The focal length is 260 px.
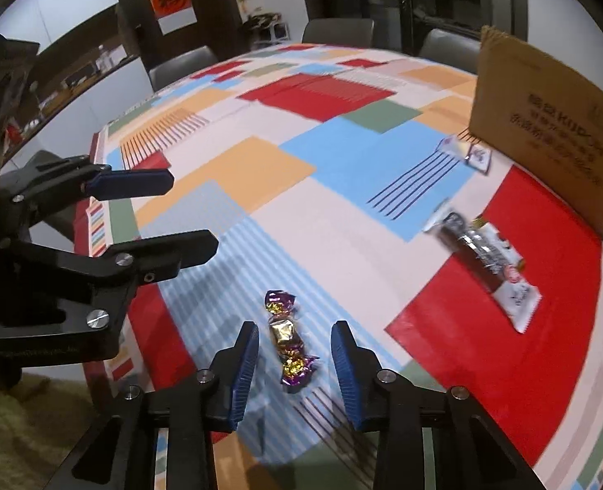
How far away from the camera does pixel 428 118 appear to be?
290 mm

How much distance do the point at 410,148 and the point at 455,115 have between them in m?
0.146

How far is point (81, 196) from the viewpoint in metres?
0.110

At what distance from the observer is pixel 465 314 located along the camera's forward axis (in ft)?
0.448

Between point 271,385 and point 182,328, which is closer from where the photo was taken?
point 271,385

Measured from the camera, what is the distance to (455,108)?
309 millimetres

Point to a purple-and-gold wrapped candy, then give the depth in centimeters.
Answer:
(288, 340), 13.1 centimeters

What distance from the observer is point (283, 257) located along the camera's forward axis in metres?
0.186

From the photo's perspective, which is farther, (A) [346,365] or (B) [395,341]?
(B) [395,341]

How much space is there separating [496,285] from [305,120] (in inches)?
11.53

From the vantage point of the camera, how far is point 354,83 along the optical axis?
1.301ft

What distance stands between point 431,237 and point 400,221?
0.028 m

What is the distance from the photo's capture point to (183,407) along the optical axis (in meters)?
0.057

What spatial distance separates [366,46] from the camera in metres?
0.676

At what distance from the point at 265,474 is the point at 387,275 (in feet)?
0.485

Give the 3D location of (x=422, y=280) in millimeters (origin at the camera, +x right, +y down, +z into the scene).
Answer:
(81, 23, 157)

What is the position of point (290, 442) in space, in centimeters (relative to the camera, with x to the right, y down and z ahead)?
(-0.5, 10.8, 11.0)
